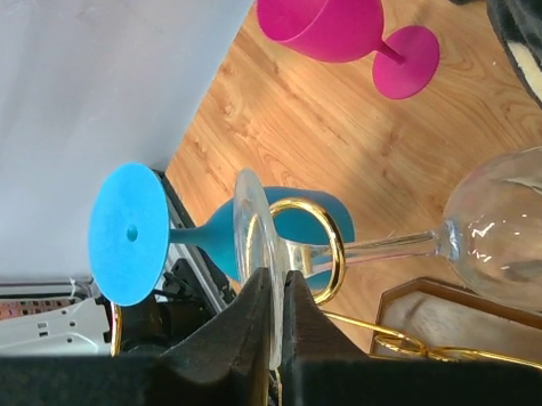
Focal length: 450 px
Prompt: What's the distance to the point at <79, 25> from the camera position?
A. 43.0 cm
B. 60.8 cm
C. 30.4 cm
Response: B

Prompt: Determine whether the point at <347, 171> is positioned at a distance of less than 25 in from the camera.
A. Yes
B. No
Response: A

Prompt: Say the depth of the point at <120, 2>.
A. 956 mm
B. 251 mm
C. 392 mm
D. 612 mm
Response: D

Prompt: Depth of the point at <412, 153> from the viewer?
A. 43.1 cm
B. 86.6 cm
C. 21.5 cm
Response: A

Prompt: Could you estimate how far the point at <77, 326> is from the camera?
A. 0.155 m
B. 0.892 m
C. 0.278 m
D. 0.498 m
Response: D

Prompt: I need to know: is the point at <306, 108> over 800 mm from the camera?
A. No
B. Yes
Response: A

